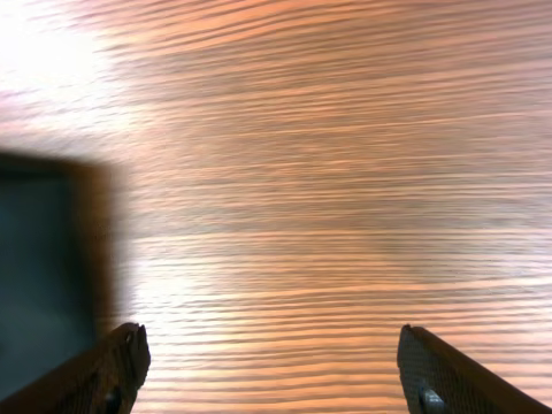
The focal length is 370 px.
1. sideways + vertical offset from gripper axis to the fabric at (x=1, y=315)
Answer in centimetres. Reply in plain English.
To center the fabric at (x=1, y=315) on the tool axis, the gripper moves 16.3 centimetres to the left and 8.1 centimetres down.
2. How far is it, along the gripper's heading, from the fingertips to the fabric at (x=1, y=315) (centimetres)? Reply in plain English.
The approach-axis offset between the TCP and the fabric at (x=1, y=315) is 10.2 centimetres.
